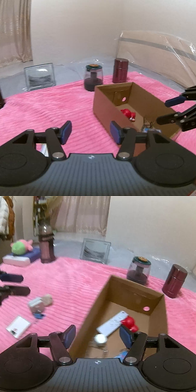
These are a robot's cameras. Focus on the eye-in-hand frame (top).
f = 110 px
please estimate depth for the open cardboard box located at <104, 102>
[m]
0.40 m
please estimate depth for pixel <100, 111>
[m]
0.44 m
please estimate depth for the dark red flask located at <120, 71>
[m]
0.80 m
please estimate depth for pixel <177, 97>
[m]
0.22 m
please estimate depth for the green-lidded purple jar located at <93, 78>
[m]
0.69 m
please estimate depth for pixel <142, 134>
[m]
0.10 m
